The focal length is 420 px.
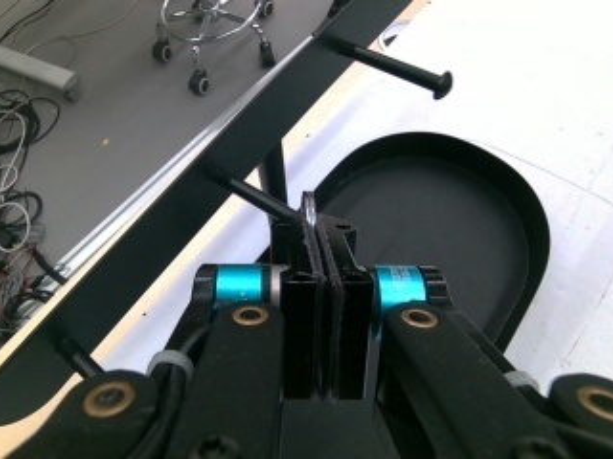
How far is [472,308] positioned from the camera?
0.289 m

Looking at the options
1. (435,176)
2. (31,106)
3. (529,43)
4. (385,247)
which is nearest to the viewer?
(385,247)

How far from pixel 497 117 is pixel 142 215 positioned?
0.331m

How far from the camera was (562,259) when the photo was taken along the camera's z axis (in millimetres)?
301

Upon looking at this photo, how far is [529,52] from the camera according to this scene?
15.22 inches

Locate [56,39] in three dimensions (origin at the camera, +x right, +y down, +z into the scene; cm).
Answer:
(-91.7, -70.1, 143.0)

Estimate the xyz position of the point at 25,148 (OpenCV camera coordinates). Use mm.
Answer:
(-867, -252, 1199)

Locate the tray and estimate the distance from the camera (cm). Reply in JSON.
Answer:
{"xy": [535, 220], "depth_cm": 29.5}

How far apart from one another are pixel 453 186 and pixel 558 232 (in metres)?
0.077

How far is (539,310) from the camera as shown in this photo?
11.27 inches

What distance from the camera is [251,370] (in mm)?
60

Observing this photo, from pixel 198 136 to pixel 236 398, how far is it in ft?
3.950

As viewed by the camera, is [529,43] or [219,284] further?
[529,43]

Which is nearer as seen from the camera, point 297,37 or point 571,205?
point 571,205

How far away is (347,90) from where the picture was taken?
1.252 feet

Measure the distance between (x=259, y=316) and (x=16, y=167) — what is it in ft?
4.587

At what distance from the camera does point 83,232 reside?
1.075 m

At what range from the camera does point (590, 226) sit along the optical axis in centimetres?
31.1
